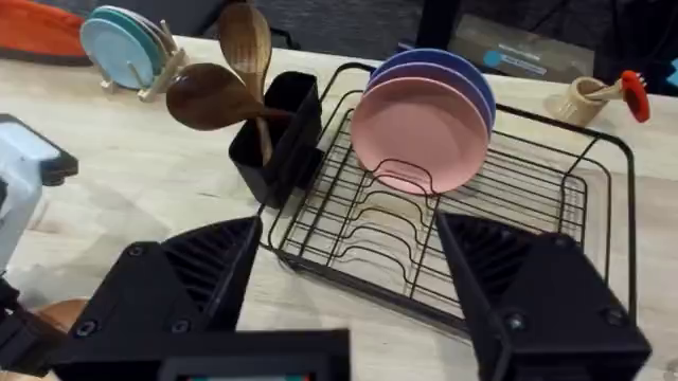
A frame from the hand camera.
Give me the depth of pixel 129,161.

58cm

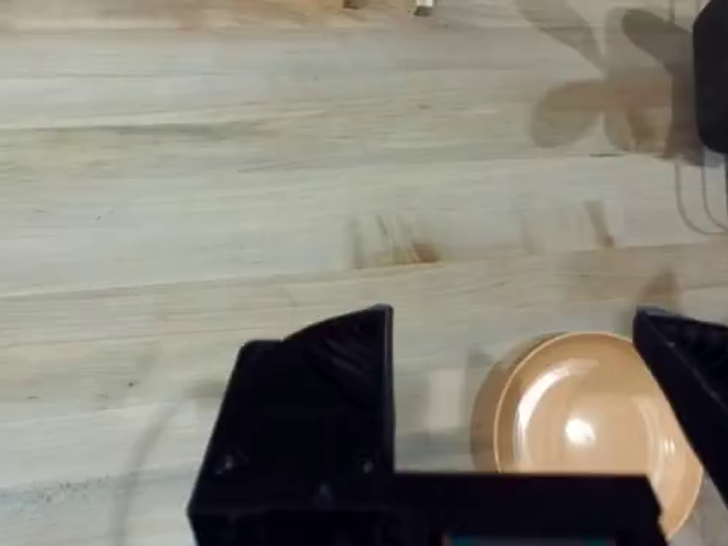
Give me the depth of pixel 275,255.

46cm

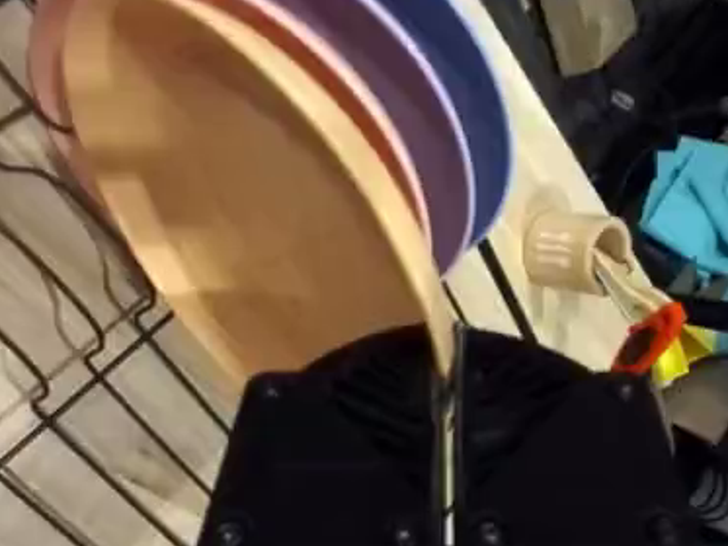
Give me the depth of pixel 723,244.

175cm

